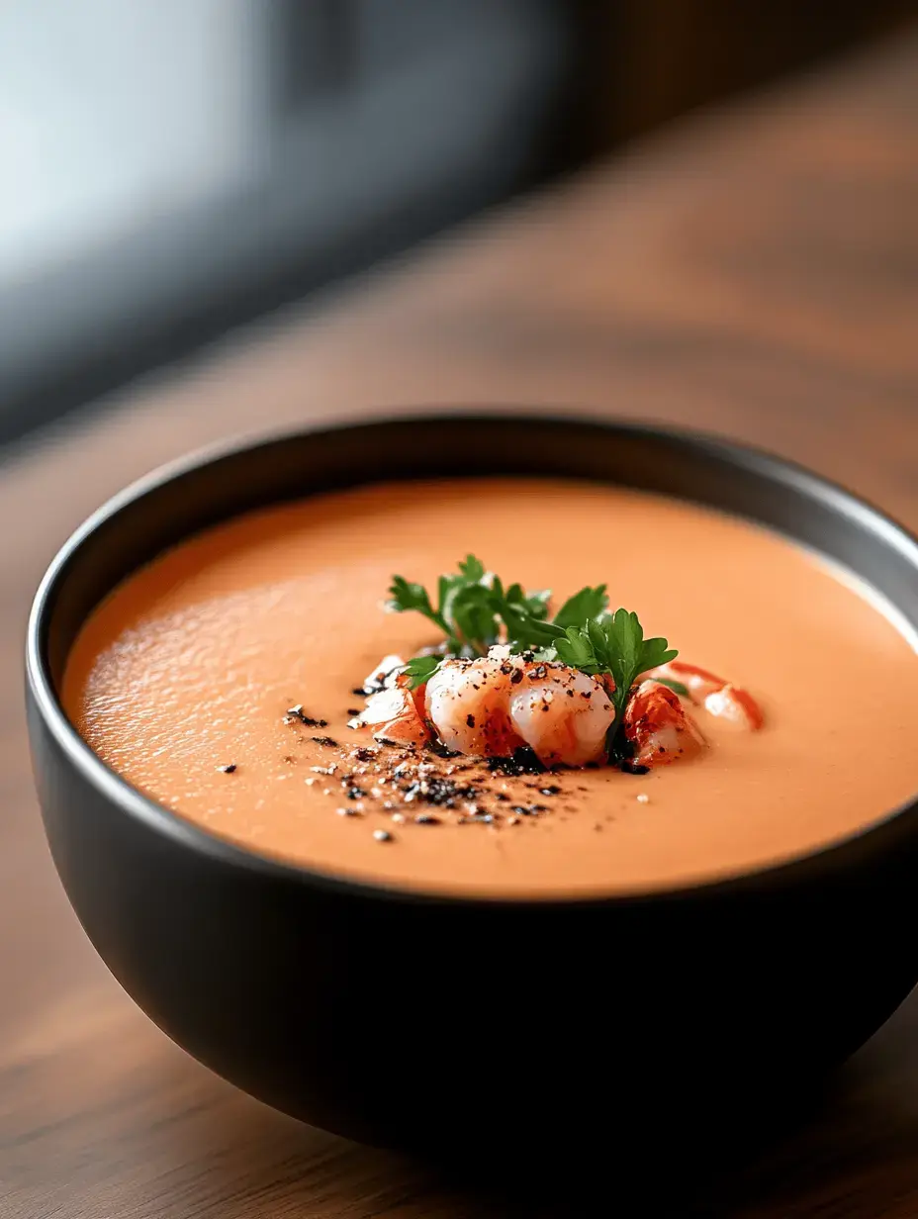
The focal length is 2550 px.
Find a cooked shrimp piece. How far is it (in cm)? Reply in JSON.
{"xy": [713, 694], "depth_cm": 42.0}
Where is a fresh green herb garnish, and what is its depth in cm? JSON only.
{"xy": [534, 630], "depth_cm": 43.1}
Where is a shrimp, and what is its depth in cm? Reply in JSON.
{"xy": [518, 708], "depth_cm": 39.5}
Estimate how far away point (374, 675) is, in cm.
42.7
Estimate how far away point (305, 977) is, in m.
0.346
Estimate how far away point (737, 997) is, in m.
0.348
